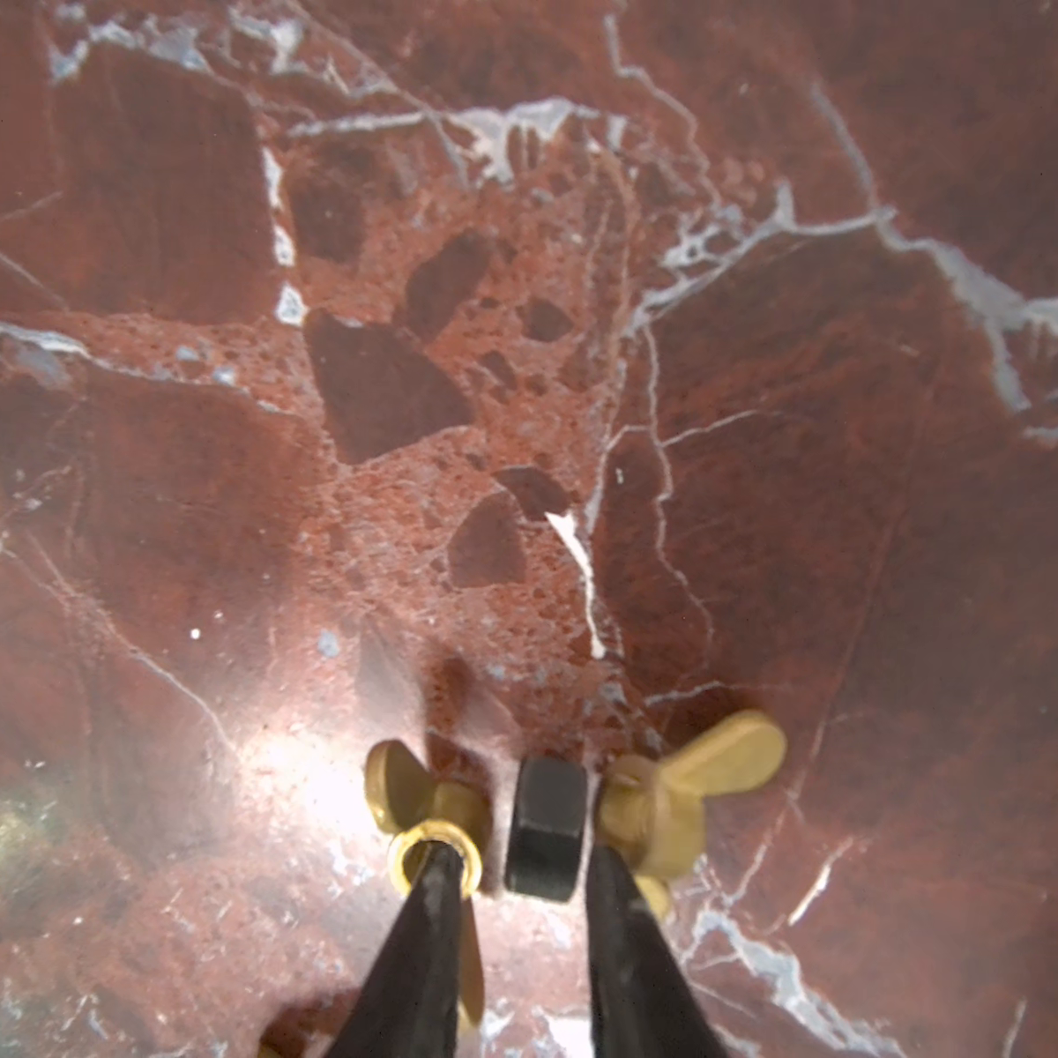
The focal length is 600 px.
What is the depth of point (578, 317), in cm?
10.3
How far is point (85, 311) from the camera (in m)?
0.110
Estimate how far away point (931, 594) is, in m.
0.105
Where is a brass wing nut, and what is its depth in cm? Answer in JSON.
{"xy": [690, 770], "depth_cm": 10.5}
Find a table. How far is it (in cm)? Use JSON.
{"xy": [882, 458], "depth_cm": 10.2}
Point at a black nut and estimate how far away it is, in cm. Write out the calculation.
Pixel: (547, 838)
Opposite edges: (511, 824), (585, 834)
Size in pixels = √((585 − 511)² + (834 − 824)²) = 75 px
Actual size ≈ 1.2 cm
Depth = focal length × actual size ÷ size in pixels = 600 × 1.2 ÷ 75 = 9.6 cm
